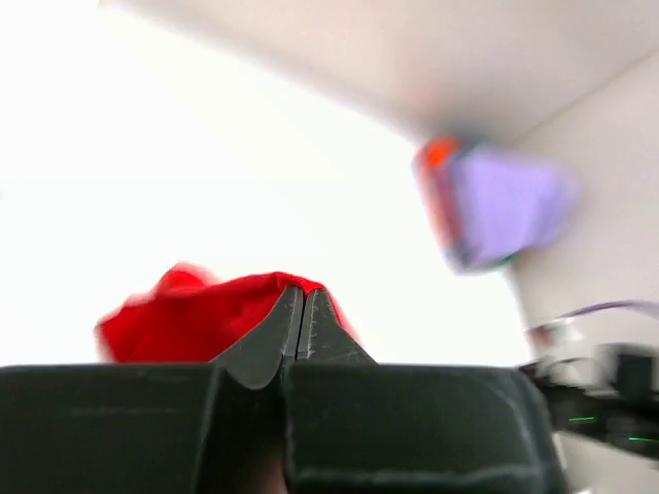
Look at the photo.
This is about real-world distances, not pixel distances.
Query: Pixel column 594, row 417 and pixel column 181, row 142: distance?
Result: 23.8 inches
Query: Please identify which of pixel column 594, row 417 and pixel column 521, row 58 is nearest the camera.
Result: pixel column 594, row 417
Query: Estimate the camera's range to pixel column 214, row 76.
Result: 23.7 inches
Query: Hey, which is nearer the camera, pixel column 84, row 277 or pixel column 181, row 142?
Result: pixel column 84, row 277
